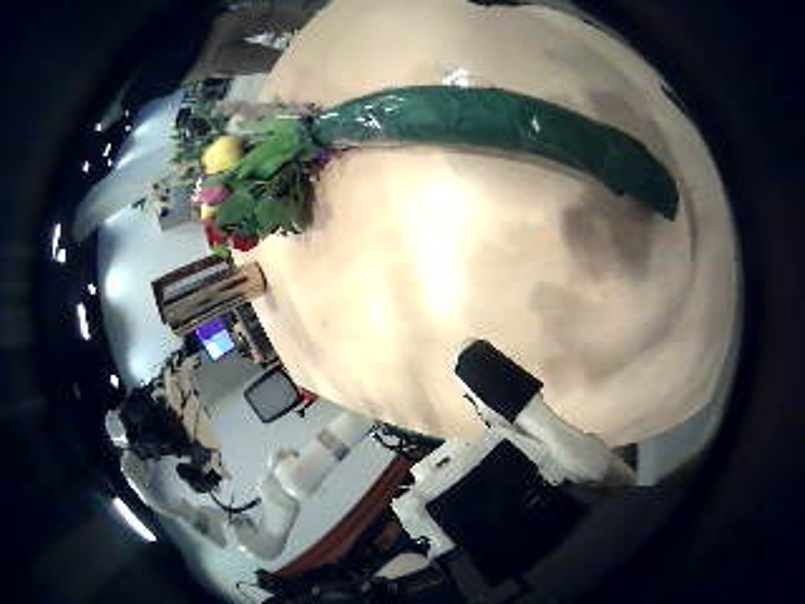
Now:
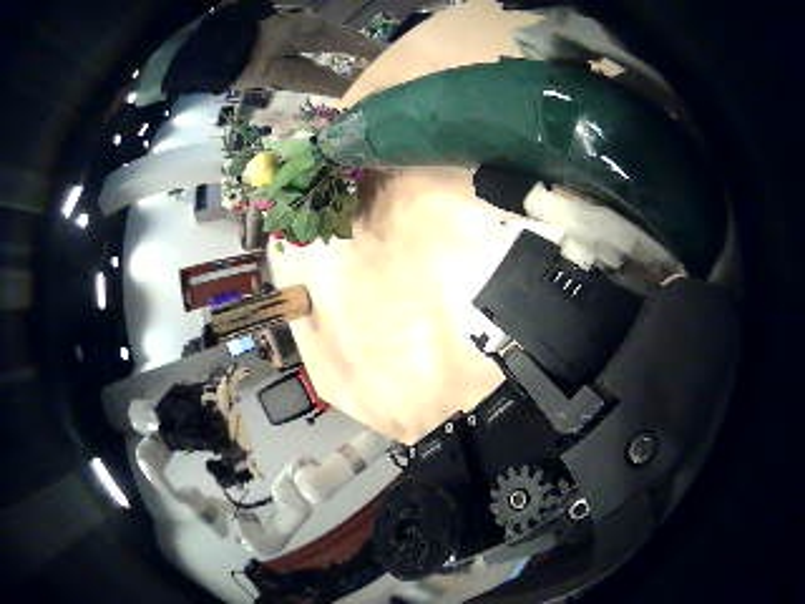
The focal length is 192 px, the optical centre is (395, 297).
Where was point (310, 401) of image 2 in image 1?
[298, 393]
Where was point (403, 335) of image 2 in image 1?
[357, 294]
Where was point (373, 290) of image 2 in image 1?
[318, 247]
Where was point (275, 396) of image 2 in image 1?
[262, 393]
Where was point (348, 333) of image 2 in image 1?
[305, 306]
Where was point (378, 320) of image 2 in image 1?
[329, 283]
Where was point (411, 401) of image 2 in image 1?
[380, 373]
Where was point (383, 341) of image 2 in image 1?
[338, 306]
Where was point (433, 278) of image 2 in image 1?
[377, 211]
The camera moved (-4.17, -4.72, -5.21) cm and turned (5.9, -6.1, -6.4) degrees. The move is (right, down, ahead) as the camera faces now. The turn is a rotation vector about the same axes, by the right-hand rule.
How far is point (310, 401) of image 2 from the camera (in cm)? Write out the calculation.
Match in image 1: (298, 393)
Lens distortion: too large to triangulate
Depth ≈ 176.8 cm
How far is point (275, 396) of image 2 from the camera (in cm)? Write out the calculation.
Match in image 1: (262, 393)
Lens distortion: too large to triangulate
Depth ≈ 163.9 cm
